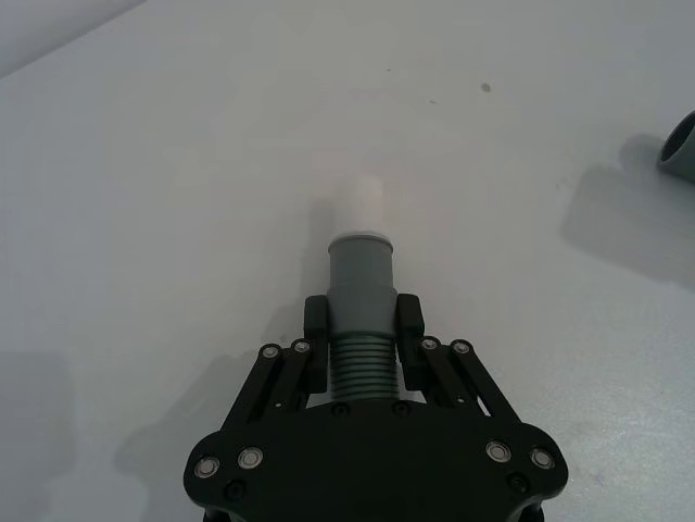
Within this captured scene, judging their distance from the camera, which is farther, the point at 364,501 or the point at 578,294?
the point at 578,294

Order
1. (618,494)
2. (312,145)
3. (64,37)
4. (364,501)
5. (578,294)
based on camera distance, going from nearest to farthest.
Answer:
(364,501)
(618,494)
(578,294)
(312,145)
(64,37)

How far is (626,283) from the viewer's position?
0.175 m

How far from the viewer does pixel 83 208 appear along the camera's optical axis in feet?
0.616

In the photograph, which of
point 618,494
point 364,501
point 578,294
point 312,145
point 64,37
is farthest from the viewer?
point 64,37

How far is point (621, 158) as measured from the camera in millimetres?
200

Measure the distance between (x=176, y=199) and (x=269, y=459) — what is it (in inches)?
5.15

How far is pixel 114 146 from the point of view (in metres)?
0.202

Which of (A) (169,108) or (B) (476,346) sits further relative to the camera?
(A) (169,108)

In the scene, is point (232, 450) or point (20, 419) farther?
point (20, 419)

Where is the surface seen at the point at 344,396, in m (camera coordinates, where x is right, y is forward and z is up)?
(-0.002, 0.146, -0.048)

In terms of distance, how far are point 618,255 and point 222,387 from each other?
0.559 feet

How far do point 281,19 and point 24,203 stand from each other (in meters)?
0.160

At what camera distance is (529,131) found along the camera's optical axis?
206 mm

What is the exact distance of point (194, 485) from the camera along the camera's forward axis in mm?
92

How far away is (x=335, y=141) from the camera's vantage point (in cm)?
20.4

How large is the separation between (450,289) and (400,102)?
0.326 feet

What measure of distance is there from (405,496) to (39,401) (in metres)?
0.140

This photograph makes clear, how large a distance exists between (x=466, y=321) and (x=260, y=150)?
0.121 metres

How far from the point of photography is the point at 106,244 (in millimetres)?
181

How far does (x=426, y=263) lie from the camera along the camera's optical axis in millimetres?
179

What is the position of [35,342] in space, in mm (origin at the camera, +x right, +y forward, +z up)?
(-121, 163, -34)

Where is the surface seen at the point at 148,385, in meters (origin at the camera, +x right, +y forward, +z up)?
(-0.075, 0.158, -0.049)
